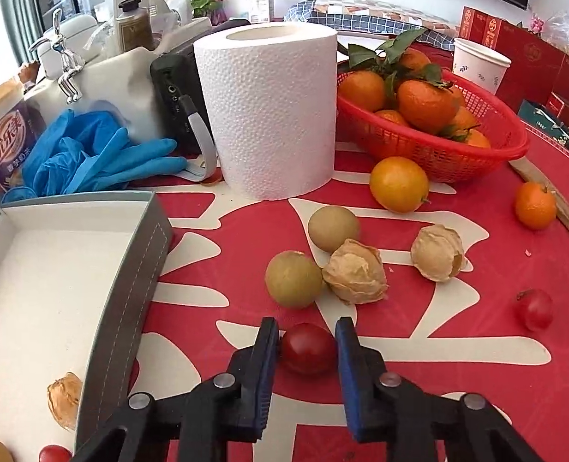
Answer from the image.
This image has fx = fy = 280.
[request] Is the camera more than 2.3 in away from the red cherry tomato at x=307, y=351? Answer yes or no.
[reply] Yes
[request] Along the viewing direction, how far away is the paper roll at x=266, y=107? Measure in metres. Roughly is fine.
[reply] 0.13 m
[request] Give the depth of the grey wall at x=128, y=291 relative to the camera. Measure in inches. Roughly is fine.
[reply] 5 in
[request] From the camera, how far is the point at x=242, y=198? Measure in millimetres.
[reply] 186 mm
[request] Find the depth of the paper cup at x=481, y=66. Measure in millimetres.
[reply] 213 mm
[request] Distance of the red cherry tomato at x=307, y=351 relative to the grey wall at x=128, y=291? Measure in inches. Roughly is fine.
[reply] 3 in
